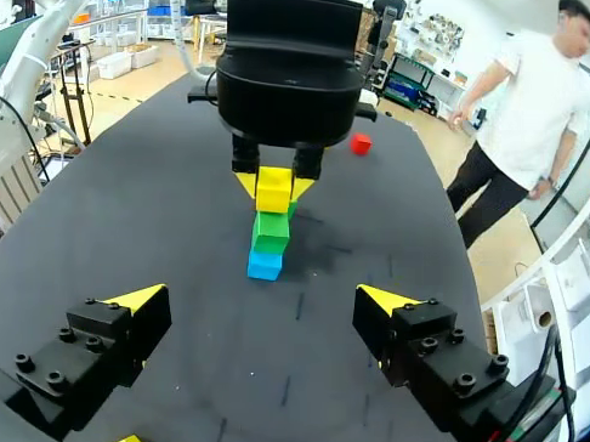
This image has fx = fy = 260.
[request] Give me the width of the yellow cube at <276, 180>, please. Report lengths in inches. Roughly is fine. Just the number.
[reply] 1
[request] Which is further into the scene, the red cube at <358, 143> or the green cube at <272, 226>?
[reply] red cube
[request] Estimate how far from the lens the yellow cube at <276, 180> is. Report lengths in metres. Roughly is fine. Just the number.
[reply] 0.23
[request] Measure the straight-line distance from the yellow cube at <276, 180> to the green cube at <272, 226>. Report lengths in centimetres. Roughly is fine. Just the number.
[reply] 4
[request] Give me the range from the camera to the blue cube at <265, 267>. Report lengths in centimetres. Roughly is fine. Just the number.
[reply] 24
